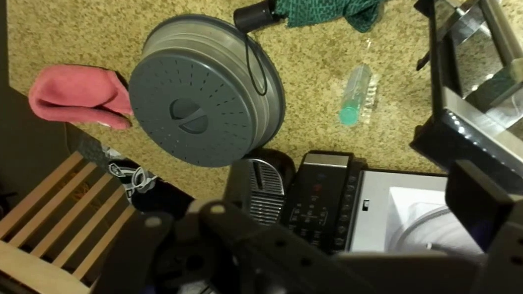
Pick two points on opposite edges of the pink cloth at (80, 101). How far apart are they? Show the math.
Real size ~ 10.9 cm
Edges: (78, 121), (85, 66)
Size in the image = sqrt((85 - 78)**2 + (121 - 66)**2) = 55 px
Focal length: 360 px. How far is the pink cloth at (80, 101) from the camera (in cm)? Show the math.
Depth = focal length * real size / size in the image = 360 * 10.9 / 55 = 71.3 cm
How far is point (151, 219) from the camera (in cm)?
10.6
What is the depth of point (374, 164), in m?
0.620
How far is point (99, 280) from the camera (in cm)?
8.6
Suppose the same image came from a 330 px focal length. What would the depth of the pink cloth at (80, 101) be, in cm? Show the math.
Depth = focal length * real size / size in the image = 330 * 10.9 / 55 = 65.4 cm
